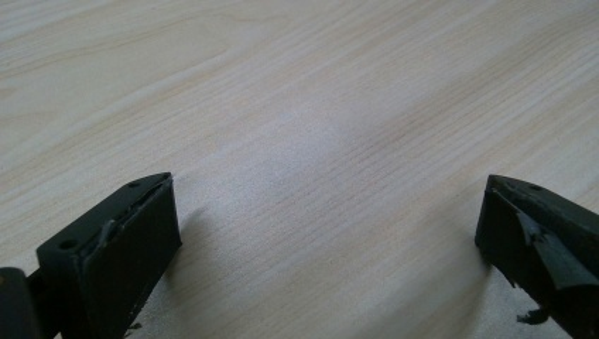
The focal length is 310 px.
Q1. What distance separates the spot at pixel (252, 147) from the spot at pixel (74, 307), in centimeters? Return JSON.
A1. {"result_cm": 7.4}

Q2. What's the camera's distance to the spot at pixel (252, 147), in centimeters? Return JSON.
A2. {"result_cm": 11.7}

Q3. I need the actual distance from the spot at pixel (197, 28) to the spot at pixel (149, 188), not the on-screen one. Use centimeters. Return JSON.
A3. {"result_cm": 9.9}

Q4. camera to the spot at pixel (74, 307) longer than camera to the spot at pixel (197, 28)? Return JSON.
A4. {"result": false}

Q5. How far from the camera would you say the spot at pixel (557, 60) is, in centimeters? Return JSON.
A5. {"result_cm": 13.6}

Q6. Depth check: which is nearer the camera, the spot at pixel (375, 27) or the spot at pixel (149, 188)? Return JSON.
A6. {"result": "spot at pixel (149, 188)"}

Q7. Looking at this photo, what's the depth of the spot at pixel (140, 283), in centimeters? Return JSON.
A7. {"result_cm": 7.1}

